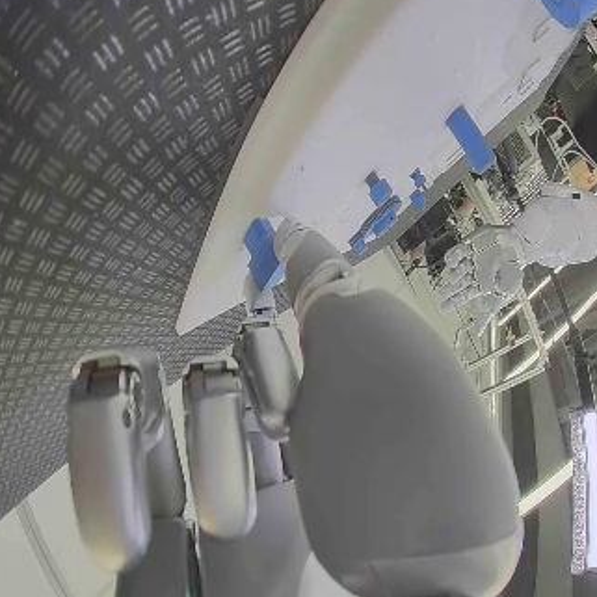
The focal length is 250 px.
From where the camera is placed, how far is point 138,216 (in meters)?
0.077

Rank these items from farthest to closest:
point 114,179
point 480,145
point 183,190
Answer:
point 480,145 → point 183,190 → point 114,179

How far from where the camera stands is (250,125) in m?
0.081

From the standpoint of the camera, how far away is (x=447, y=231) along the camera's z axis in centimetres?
169.1

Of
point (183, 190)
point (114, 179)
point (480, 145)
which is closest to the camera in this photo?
point (114, 179)

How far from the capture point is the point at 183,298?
5.68 inches

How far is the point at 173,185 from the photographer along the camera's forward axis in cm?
7.9

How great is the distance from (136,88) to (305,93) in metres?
0.048

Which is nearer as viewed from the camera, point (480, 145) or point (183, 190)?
point (183, 190)

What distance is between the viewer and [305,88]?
0.226 ft

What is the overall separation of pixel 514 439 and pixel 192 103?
3.569 m

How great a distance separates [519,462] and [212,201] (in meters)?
3.443

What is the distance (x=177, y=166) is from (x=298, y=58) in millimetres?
46

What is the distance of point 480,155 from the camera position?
12.4cm

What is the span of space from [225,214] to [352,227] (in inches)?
6.48

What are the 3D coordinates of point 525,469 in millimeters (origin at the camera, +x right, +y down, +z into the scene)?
(2495, 1477, 1792)

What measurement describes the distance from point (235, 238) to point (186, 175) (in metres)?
0.044

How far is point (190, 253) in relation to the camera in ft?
0.384

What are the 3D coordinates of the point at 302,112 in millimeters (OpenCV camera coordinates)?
(0, -48, 74)

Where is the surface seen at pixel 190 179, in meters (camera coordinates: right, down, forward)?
(-0.038, -0.034, 0.083)

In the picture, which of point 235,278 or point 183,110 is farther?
point 235,278

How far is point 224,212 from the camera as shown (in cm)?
10.2
